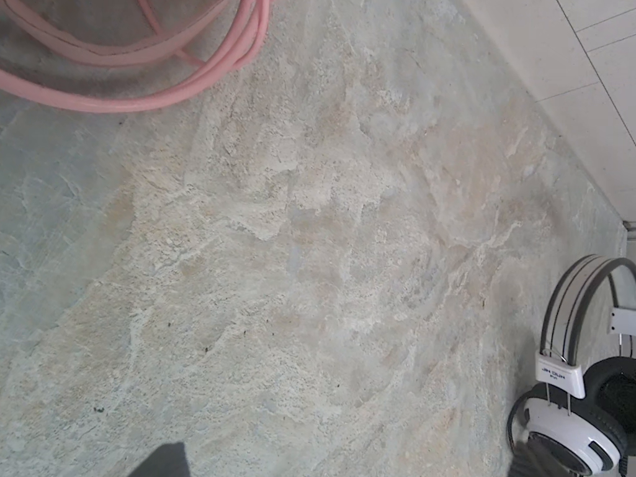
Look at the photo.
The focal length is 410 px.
To line the gripper up with the white headset at (573, 428), it needs to move 239 millimetres to the right.
The approach depth from the fingertips to the white headset at (573, 428) is about 236 millimetres.
